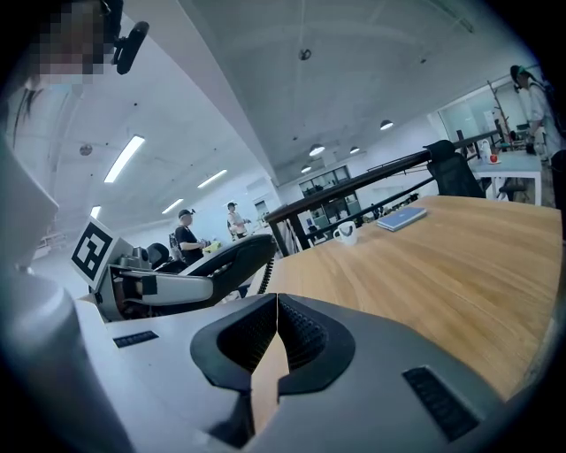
* **the handset located at (223, 257) or the surface at (308, 282) farther away:** the surface at (308, 282)
* **the surface at (233, 143) z-depth:** 3.57 m
* **the surface at (174, 163) → the handset located at (223, 257) length:** 4.60 m
* **dist the surface at (248, 193) to the surface at (240, 242):** 5.03 m
* **depth at the surface at (174, 163):** 3.07 m
* **the surface at (362, 269) camera distance:** 0.38 m
* **the surface at (248, 193) observed depth:** 4.89 m
